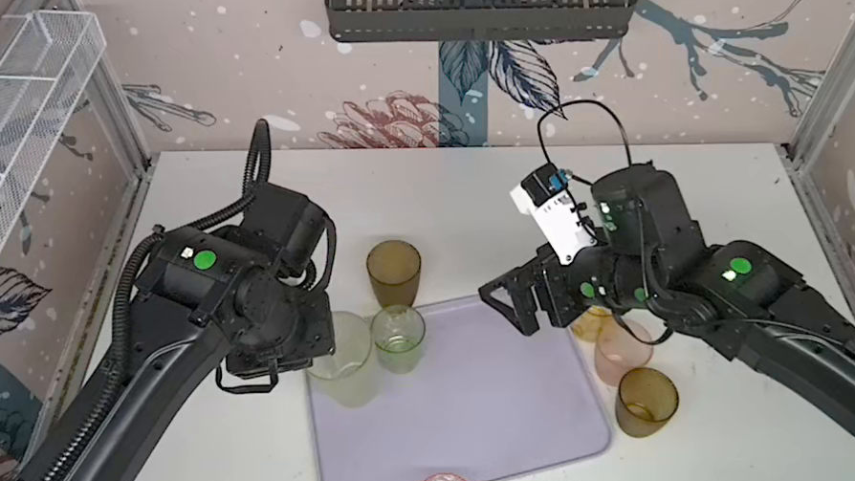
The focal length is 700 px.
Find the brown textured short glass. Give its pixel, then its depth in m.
(646, 400), 0.899 m
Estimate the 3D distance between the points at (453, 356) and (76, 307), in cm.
60.2
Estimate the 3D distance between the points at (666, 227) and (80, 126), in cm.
96.7
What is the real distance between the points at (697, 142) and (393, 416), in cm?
74.1
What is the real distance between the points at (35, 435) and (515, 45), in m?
0.904
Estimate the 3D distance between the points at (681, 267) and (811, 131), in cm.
80.6
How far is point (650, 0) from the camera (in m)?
1.044
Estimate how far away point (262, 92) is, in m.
1.171
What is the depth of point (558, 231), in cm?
66.3
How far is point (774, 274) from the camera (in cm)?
53.2
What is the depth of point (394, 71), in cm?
115.3
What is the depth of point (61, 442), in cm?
42.4
